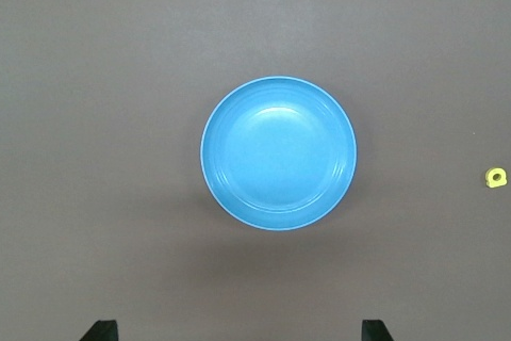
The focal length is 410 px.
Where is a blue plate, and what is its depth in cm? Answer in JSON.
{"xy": [279, 142], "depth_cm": 53.9}
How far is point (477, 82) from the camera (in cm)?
53.1
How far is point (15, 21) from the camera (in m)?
0.515
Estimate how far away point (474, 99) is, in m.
0.535
